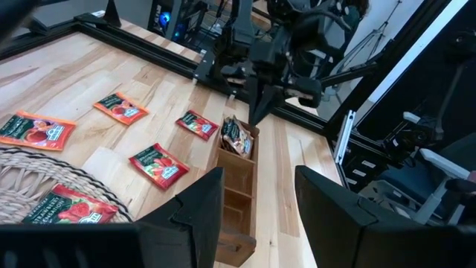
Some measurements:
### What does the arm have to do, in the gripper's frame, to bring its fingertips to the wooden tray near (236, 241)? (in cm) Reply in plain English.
1.4 cm to the left, 15.6 cm down and 12.5 cm forward from the fingertips.

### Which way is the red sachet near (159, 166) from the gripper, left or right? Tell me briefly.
Pretty sure it's left.

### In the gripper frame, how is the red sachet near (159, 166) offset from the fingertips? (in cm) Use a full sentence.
It's 13.9 cm to the left, 12.1 cm down and 24.8 cm forward.

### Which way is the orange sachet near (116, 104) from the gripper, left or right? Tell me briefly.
The answer is left.

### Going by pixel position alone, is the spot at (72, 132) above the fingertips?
Yes.

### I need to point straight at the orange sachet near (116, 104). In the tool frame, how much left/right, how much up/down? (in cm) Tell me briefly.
Shift 24.2 cm to the left and 4.2 cm down.

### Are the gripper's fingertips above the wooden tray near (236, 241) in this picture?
Yes.

